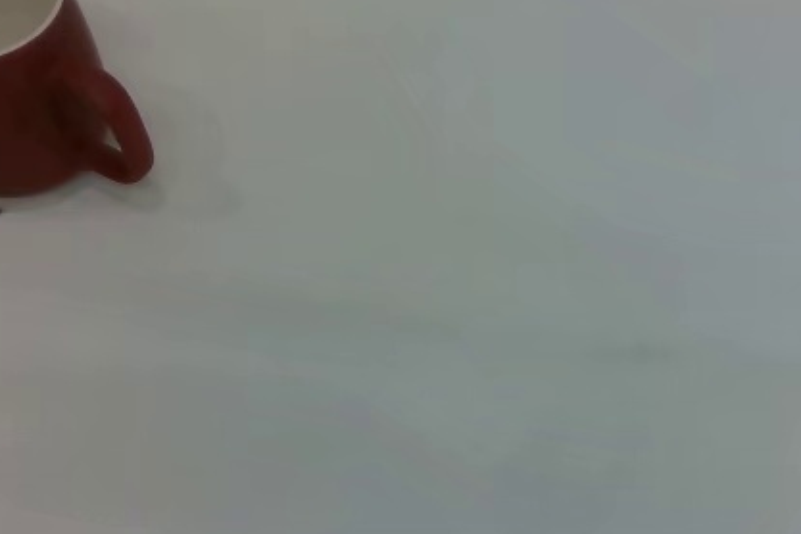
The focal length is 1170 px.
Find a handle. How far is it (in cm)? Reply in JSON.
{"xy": [129, 162], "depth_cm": 53.3}
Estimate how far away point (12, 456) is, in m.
0.492
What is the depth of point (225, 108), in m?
0.593
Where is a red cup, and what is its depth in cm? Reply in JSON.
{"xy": [4, 100], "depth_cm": 50.2}
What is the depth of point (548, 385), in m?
0.526
